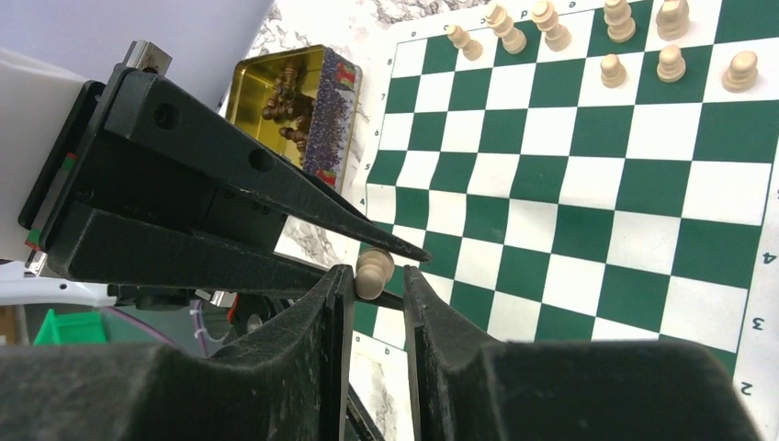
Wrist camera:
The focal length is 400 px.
Operator: How far ahead, along the approach direction, is the board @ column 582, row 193 from the gripper fingers? A rough figure will do. Say it as you would aloud.
Robot: Twelve centimetres.
Operator: How far ahead, along the approach direction, is the pale pawn @ column 739, row 78 from the gripper fingers? A rough figure will do. Say it as you would aloud.
Robot: Thirteen centimetres.
Operator: Work out how far left or right the pale pawn @ column 739, row 78 is from the claw. A rough figure will do. Say it as you would aloud.
Robot: Right: twenty-one centimetres.
Operator: Work out how far left or right the board is from the claw. A rough figure will do. Say it as you would aloud.
Robot: Right: fourteen centimetres.
